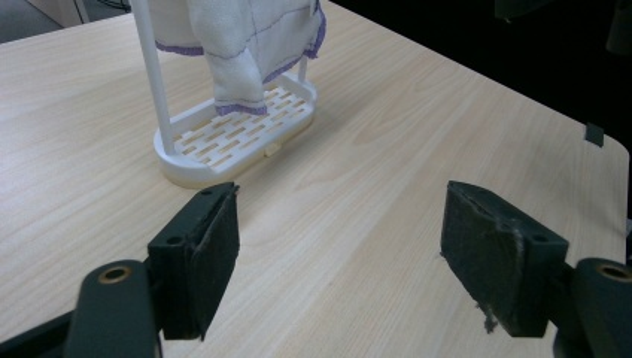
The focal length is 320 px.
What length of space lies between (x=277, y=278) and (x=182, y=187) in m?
0.105

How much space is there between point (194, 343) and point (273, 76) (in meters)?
0.186

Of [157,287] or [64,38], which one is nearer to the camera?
[157,287]

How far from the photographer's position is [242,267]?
220 mm

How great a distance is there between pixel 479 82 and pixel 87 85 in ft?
1.556

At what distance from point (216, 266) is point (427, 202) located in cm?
24.3

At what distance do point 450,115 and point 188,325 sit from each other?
0.386 meters

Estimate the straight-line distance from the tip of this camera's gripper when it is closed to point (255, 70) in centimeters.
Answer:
11.4

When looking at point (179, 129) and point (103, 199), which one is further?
point (179, 129)

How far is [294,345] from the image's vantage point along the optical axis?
19.5cm

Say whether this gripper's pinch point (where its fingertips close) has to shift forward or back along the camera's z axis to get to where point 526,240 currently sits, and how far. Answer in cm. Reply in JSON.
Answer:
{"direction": "back", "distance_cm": 4.9}

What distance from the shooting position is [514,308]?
6.6 centimetres

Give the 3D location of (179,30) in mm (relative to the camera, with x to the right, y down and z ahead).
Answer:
(-89, -97, 210)

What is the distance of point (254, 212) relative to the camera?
0.251 m

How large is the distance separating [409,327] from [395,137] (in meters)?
0.192

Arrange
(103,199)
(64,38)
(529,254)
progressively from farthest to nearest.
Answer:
(64,38) → (103,199) → (529,254)

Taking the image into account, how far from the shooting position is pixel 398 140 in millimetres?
338

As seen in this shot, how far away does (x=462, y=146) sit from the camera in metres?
0.351

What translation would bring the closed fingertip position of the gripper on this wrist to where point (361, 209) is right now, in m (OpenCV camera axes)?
(0.028, 0.018, 0.158)

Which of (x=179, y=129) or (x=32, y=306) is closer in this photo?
(x=32, y=306)

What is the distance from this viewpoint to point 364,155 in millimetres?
315

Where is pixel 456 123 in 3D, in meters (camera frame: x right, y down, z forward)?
(0.165, -0.066, 0.378)

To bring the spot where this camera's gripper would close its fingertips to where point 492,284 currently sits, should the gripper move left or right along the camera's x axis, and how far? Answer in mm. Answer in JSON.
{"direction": "right", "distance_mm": 30}

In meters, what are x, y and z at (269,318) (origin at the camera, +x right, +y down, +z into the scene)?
(-0.030, 0.087, 0.202)

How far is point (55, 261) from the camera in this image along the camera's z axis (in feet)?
0.661

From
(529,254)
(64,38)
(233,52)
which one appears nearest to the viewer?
(529,254)

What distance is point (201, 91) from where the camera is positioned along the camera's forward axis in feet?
1.102
